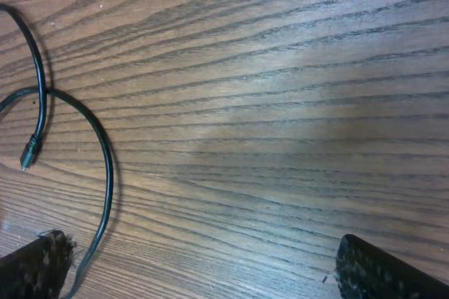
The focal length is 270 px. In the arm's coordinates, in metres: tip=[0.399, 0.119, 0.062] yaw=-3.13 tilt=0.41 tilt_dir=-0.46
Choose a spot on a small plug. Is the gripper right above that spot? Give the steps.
Small plug: pixel (32, 149)
Spot straight below the gripper: (251, 181)
Offset right in the image: about -0.179 m
Offset up in the image: about 0.003 m
Image right, in the arm's axes = (cos(yaw), sin(yaw)) = (cos(-3.13), sin(-3.13)) = (-1.000, -0.012)
Image up, in the arm's axes = (-sin(yaw), cos(yaw)) = (0.012, -1.000)
Move = offset right * image right + offset up * image up = -0.179 * (-1.000, -0.012) + 0.003 * (0.012, -1.000) = (0.179, -0.001) m
Goal = tip + move = (0.399, 0.119) + (0.179, -0.001) = (0.578, 0.118) m
Distance to move = sqrt(0.179^2 + (-0.001)^2) = 0.179 m
Lined up (within 0.02 m)? 0.179 >= 0.02, so no
